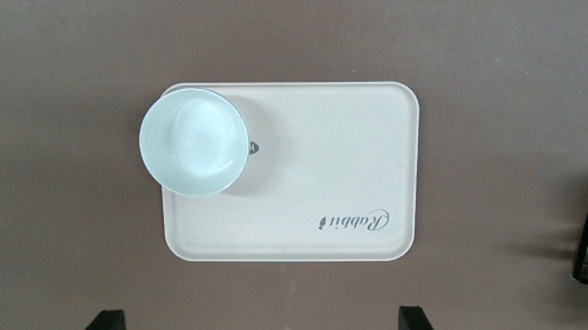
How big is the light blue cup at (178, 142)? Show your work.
Real size ≈ 12.0 cm
Edge pixels: (139, 142), (250, 142)
Size in pixels = 250 - 139 = 111 px
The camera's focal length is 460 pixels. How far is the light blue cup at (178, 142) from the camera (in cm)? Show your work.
Depth = focal length × real size / size in pixels = 460 × 12.0 / 111 = 49.7 cm
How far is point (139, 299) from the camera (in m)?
0.59
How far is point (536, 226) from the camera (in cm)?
56.7
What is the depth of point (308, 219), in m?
0.57
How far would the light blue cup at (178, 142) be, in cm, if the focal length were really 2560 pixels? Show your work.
Depth = focal length × real size / size in pixels = 2560 × 12.0 / 111 = 276.8 cm
